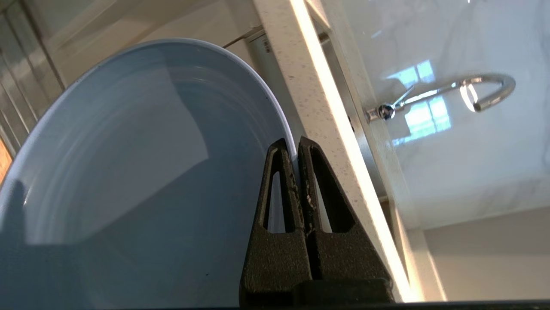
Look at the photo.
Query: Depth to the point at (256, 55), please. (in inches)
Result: 13.1 inches.
